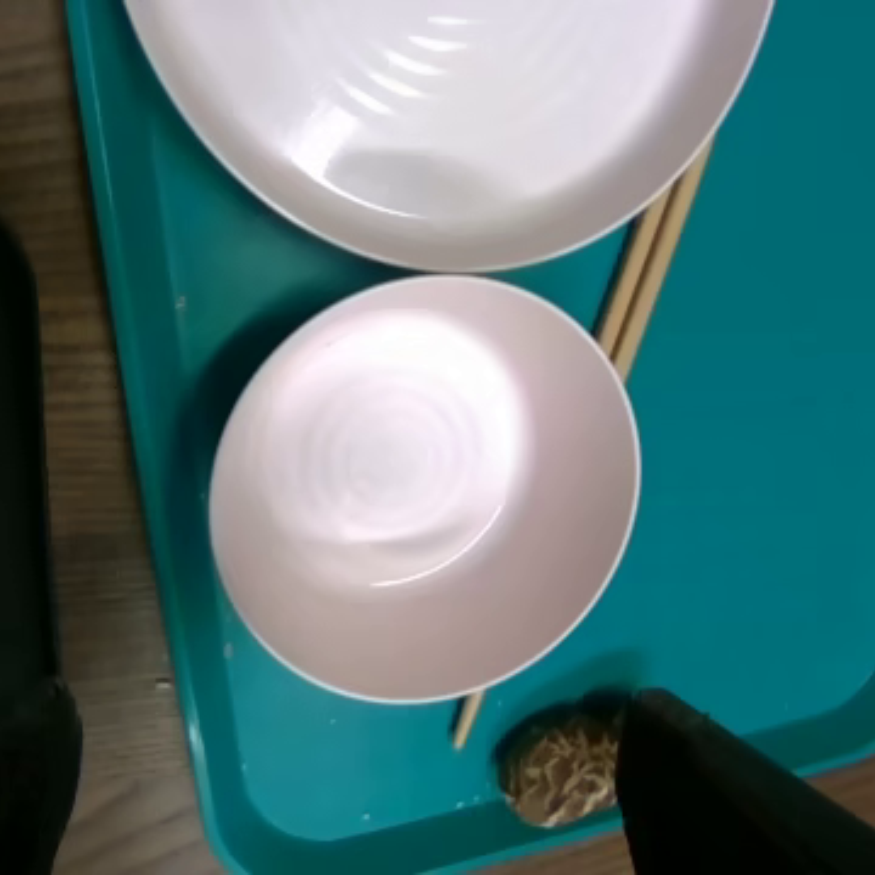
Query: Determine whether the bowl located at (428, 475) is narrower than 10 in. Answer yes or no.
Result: Yes.
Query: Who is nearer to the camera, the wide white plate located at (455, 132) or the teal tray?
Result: The wide white plate.
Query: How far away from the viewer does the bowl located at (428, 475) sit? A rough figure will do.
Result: 10 in.
